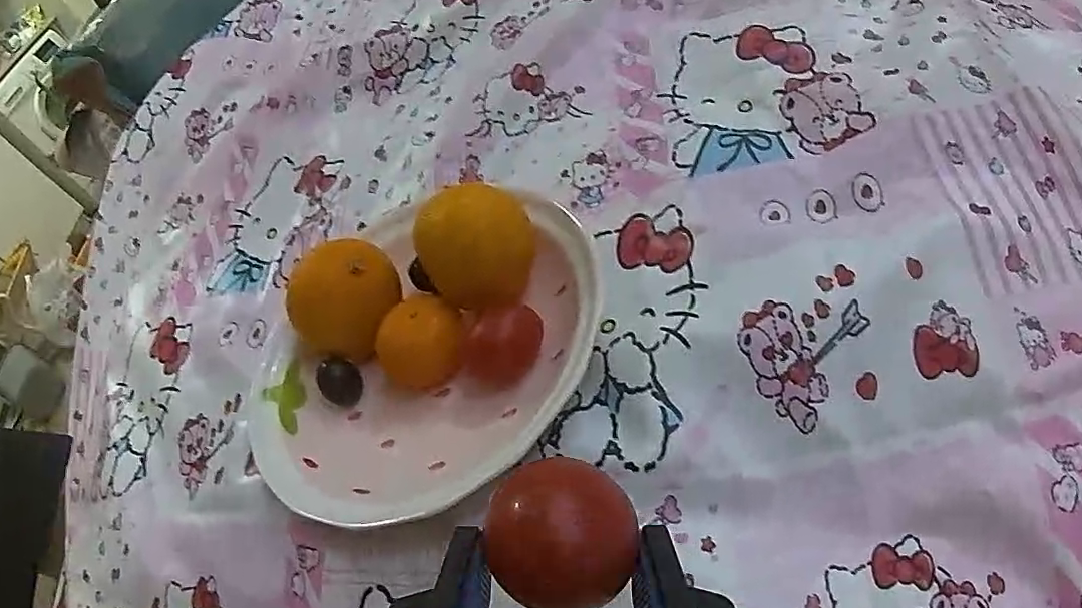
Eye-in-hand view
Along the camera's axes, how far is it from the pink Hello Kitty cloth at (989, 359) to the red tomato at (504, 341) in each of left/right, up/down and forward/back?
Answer: Left by 7.4 inches, then up by 0.4 inches, then forward by 3.0 inches
For grasp planning: is the width of the red tomato at (504, 341) more than 2 inches? Yes or no?
Answer: No
